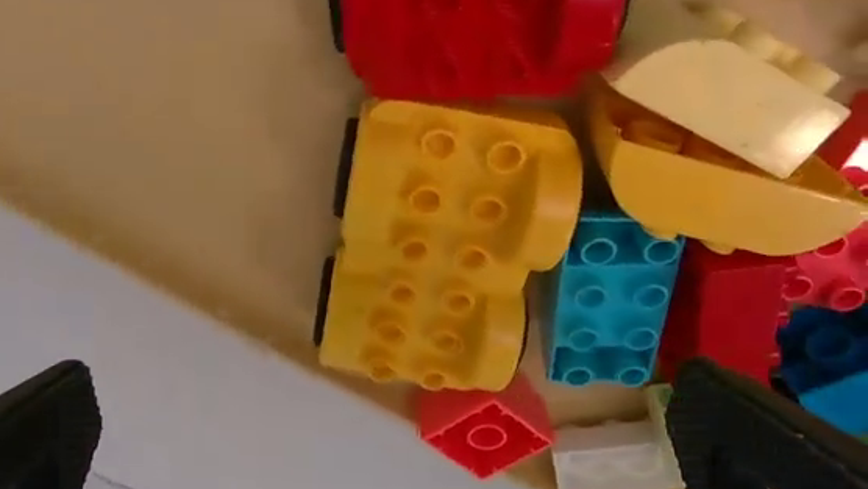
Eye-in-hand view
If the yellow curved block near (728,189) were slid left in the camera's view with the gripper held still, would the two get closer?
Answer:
Yes
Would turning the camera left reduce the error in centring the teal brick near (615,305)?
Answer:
No
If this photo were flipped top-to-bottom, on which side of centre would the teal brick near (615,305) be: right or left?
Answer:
Right
